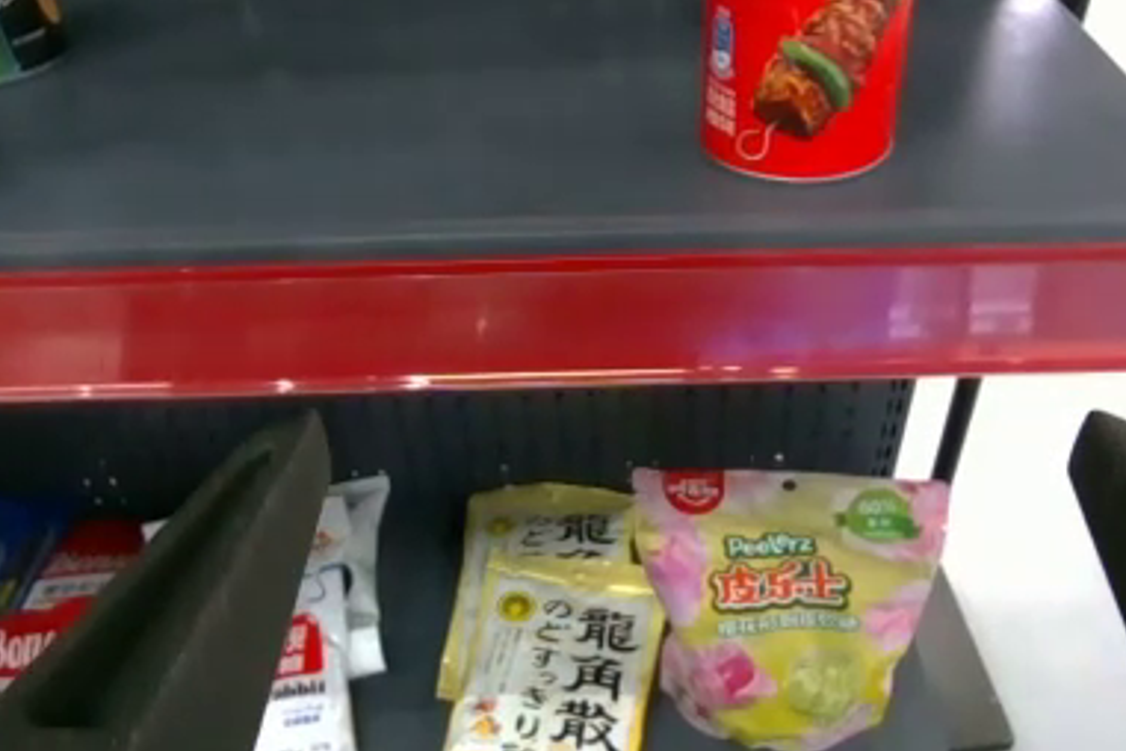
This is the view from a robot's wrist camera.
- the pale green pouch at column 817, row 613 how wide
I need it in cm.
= 15.3
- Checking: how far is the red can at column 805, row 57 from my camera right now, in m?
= 0.282
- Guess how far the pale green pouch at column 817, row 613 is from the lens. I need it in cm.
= 57.5
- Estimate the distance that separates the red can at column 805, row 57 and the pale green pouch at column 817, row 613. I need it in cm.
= 36.2
